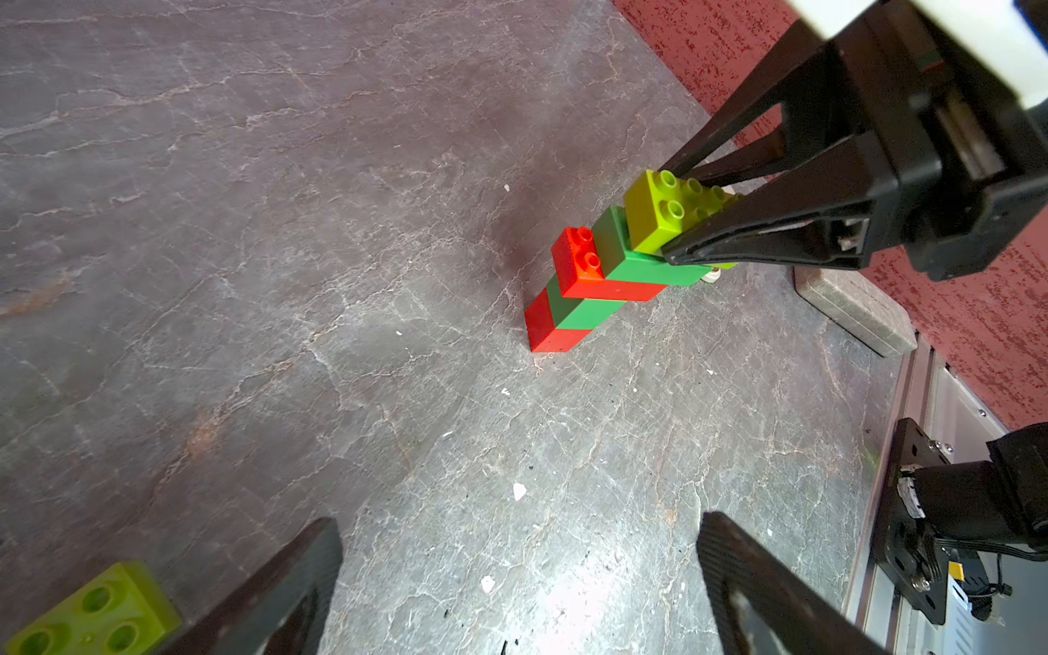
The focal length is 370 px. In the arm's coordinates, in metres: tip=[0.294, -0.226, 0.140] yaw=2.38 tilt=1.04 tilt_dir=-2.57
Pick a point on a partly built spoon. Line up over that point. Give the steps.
Partly built spoon: at (601, 277)
Where the gripper would land: (431, 542)
Offset right in the image ≈ 0.060 m
Offset up in the image ≈ 0.115 m
Image right, in the arm's axes = (cos(yaw), sin(yaw)) = (cos(2.38), sin(2.38)) = (-0.724, 0.690)
Image up, in the arm's axes = (-sin(yaw), cos(yaw)) = (-0.690, -0.724)
Move = offset right × image right + offset up × image up = 0.060 × (-0.724, 0.690) + 0.115 × (-0.690, -0.724) = (-0.123, -0.042) m
Target = tip + move = (0.294, -0.226) + (-0.123, -0.042) = (0.171, -0.268) m
Distance to move = √((-0.123)² + (-0.042)²) = 0.130 m
Lined up already (within 0.02 m)? 0.130 ≥ 0.02, so no
